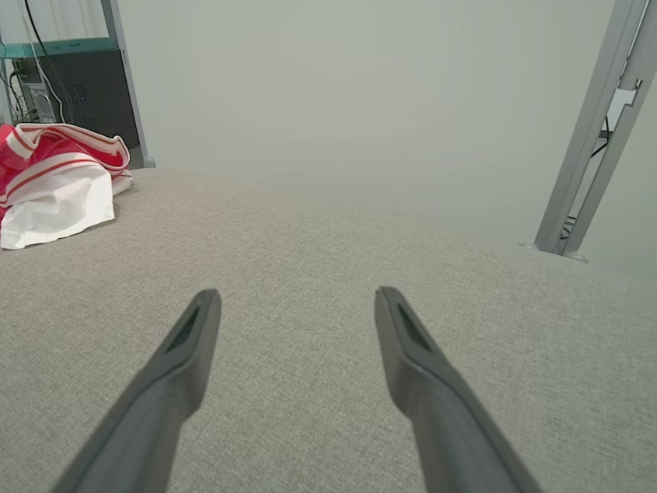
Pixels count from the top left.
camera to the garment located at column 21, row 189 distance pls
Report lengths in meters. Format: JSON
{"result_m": 0.360}
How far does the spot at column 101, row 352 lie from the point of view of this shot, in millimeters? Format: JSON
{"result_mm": 239}
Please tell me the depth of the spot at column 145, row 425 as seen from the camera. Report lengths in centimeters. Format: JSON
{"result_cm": 6.3}
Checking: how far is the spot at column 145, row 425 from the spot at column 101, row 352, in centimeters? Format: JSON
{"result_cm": 21.6}
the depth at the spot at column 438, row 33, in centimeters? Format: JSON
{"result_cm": 63.3}
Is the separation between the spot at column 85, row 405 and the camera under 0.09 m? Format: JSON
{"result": false}
